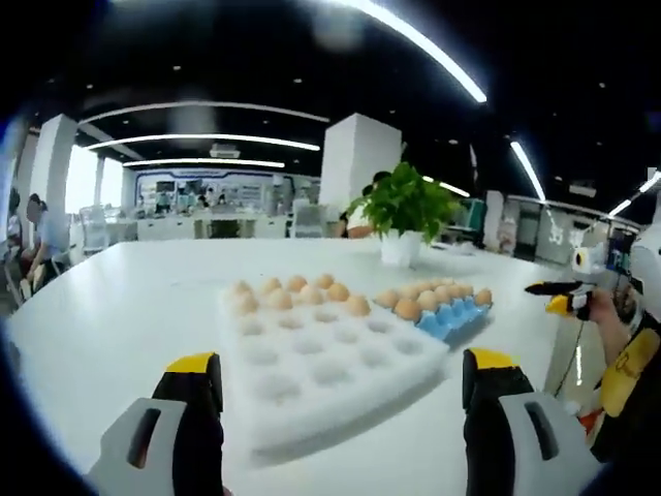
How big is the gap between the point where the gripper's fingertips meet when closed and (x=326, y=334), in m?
0.14

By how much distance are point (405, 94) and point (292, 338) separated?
348.7 centimetres

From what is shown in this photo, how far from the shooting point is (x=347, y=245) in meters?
1.09

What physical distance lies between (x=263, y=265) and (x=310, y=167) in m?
5.67

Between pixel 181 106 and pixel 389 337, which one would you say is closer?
pixel 389 337

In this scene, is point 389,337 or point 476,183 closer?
point 389,337

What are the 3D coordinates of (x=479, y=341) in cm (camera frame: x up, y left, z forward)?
(-14.7, -23.3, 28.3)

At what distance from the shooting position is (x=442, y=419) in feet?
0.49

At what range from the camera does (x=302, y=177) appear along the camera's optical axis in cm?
583.9

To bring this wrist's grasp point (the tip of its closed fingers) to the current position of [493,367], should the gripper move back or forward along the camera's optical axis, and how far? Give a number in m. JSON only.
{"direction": "back", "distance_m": 0.051}

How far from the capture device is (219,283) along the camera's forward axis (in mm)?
442

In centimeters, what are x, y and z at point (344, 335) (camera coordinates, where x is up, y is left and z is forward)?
(-10.1, -0.8, 25.3)

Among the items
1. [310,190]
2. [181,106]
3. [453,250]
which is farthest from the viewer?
[310,190]

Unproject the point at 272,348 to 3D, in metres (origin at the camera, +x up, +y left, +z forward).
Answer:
(-0.104, 0.070, 0.212)

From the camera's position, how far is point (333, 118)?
357.5 cm

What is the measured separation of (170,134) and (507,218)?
8.42 metres

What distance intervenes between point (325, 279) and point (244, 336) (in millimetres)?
203

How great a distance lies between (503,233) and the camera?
464.9 centimetres

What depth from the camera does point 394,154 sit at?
3.68 meters

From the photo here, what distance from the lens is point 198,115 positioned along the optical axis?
9.270 ft

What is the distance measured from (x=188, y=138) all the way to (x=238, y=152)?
1.54 metres

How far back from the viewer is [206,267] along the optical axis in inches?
21.36

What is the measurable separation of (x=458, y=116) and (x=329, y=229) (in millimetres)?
2900

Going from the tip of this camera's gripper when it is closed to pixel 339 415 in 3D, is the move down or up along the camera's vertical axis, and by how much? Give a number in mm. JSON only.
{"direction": "down", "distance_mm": 89}

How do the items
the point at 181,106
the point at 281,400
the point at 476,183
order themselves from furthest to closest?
the point at 181,106, the point at 476,183, the point at 281,400

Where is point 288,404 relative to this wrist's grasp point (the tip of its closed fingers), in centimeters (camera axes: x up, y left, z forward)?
(-7.6, 3.8, 2.2)
